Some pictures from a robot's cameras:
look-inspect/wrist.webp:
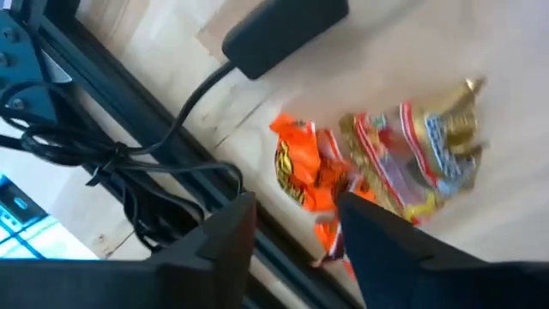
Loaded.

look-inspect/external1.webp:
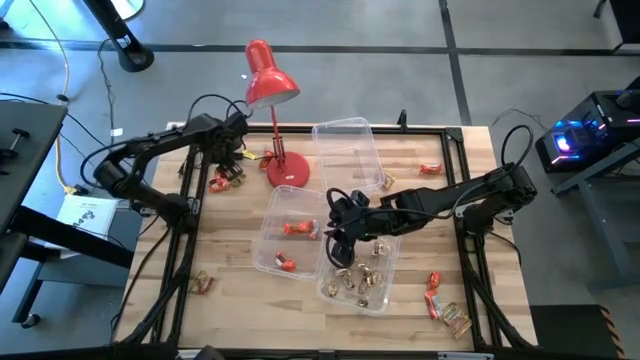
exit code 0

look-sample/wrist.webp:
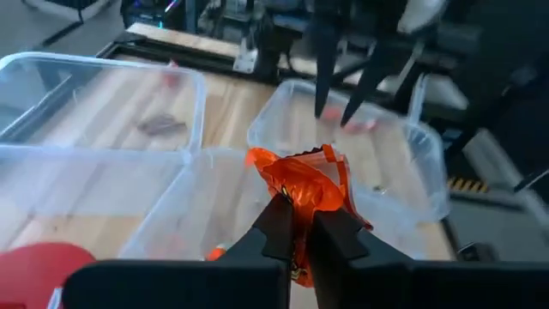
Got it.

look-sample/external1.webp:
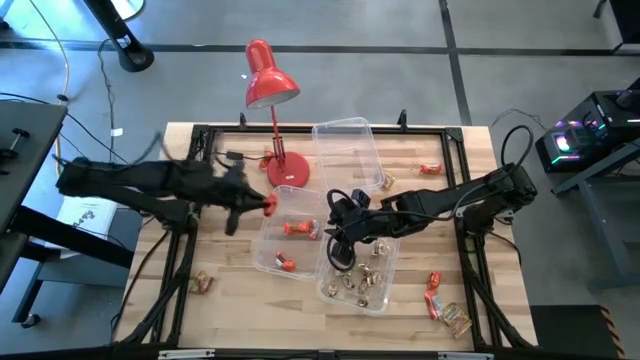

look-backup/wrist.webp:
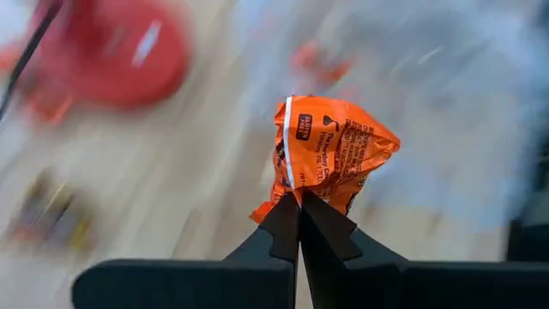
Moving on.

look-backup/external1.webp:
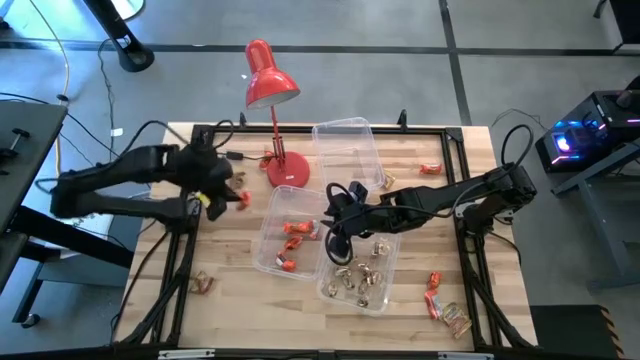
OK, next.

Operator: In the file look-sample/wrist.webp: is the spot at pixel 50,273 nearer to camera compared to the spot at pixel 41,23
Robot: Yes
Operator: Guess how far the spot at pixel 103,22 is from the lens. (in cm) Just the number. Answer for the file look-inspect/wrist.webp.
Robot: 16.8
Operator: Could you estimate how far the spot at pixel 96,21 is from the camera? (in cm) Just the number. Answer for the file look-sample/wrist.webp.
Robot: 270.1
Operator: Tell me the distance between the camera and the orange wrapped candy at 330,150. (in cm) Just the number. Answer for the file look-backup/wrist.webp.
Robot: 10.7
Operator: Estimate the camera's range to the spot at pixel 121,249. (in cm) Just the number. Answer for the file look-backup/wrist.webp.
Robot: 26.2
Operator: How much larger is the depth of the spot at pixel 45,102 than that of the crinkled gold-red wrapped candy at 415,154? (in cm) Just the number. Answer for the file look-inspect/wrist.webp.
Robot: 3.6
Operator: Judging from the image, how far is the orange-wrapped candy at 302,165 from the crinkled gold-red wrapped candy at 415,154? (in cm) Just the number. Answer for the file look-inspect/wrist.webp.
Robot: 5.8
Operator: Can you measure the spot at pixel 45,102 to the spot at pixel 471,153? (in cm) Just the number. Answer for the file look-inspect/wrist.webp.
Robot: 25.3
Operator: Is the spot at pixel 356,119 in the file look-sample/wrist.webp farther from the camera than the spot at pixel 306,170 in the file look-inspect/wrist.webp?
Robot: Yes
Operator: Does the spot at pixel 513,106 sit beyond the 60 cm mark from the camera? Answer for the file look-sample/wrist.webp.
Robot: Yes
